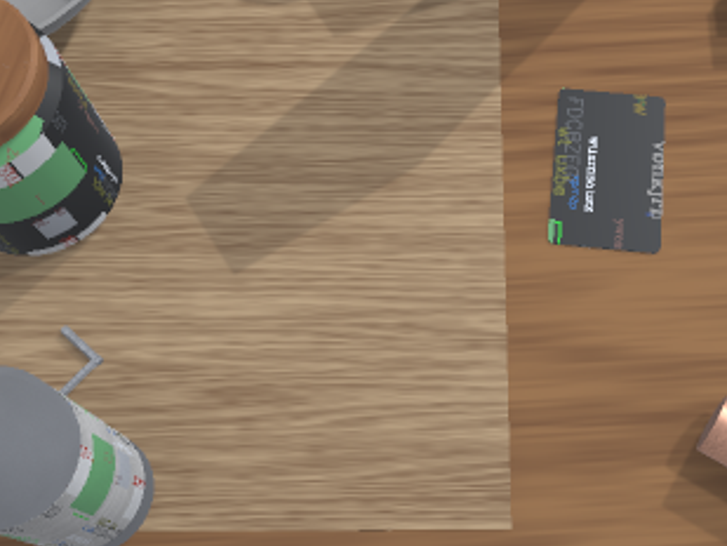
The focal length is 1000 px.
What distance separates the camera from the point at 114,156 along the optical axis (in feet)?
1.597

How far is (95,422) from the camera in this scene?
391 mm

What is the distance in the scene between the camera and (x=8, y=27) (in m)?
0.412

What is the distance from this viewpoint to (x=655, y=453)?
434 millimetres

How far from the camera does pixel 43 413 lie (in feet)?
1.124

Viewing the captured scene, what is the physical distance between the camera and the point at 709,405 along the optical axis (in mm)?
439

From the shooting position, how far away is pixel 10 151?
0.412 m

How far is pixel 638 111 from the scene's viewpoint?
49.5 centimetres

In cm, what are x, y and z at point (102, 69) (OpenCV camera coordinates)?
(-13.3, -10.4, 52.8)

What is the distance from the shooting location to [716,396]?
17.34 inches
